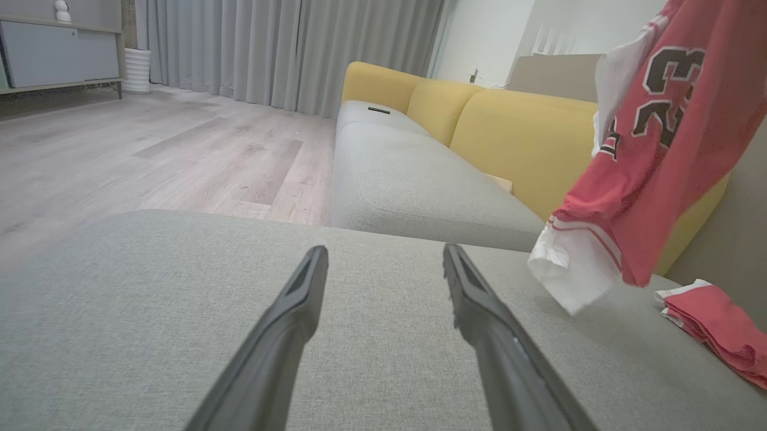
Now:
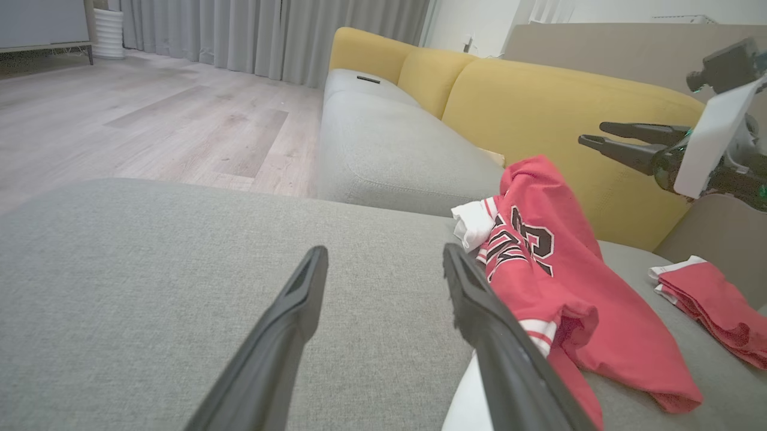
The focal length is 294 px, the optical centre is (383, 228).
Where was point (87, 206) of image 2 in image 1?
[132, 236]
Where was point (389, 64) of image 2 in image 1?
[398, 95]
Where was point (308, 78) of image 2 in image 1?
[322, 108]
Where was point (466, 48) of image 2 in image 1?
[472, 78]
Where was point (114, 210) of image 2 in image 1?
[155, 239]
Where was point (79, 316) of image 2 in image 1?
[132, 335]
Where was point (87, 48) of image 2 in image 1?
[117, 83]
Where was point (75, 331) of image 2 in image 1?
[129, 348]
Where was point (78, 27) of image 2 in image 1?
[109, 65]
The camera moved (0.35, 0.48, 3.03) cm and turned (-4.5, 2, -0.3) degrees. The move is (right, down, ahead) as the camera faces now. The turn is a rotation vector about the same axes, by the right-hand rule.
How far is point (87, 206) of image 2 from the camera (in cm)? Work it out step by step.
Match in image 1: (132, 236)
Lens distortion: too large to triangulate
Depth ≈ 29.4 cm
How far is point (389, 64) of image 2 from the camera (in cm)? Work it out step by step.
Match in image 1: (398, 95)
Lens distortion: small
Without the rotation = (398, 95) rotated by (4.5, -2, 0.3) degrees = (389, 66)
Parallax in y = 66 - 64 = 2 px, too small to triangulate
Depth ≈ 258.4 cm
